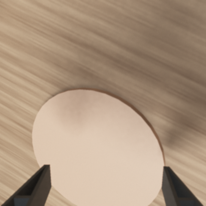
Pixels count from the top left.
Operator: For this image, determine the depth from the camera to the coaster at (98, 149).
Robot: 15.6 centimetres
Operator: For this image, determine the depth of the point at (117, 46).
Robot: 13.3 centimetres
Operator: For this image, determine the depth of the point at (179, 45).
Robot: 12.0 centimetres
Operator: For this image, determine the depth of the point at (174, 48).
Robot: 12.1 centimetres
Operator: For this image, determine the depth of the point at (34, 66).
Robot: 15.9 centimetres
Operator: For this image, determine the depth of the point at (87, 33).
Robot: 13.7 centimetres
